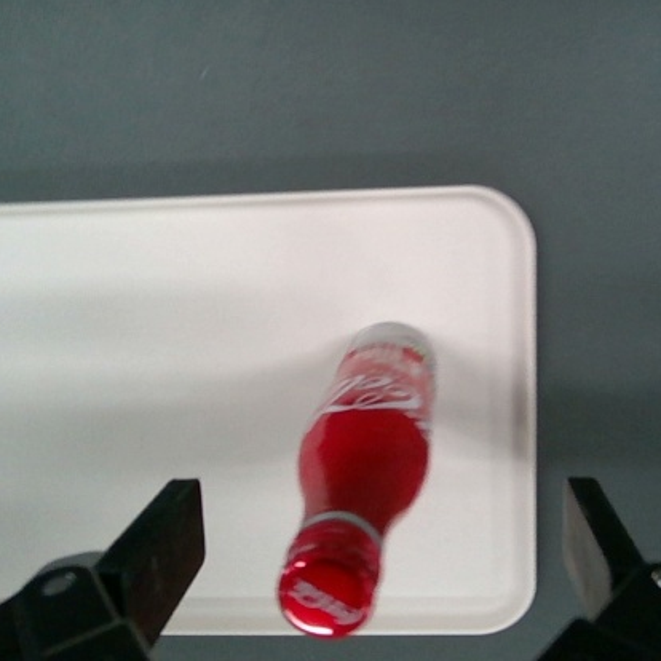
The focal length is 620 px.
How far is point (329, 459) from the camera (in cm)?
19.7
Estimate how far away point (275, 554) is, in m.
0.355
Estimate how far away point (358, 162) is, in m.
0.315
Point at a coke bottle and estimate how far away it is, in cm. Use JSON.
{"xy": [360, 502], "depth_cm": 17.4}
